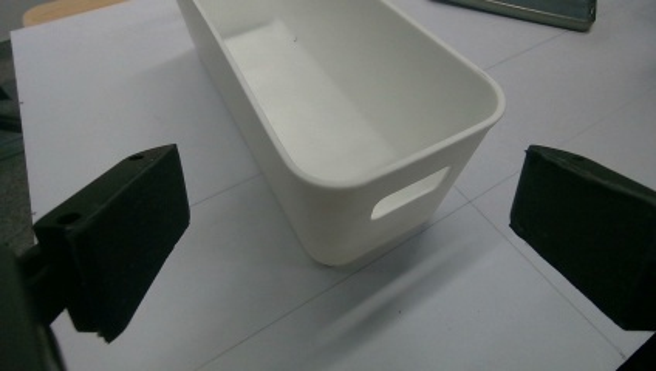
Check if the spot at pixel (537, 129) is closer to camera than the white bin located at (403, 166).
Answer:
no
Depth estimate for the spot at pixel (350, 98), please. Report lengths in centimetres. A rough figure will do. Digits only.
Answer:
27
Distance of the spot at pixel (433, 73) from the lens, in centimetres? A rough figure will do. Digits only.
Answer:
17
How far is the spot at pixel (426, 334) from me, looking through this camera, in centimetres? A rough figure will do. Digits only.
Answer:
18
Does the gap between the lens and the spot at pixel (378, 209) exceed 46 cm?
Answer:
no
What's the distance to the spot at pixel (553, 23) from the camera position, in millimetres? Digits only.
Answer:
329
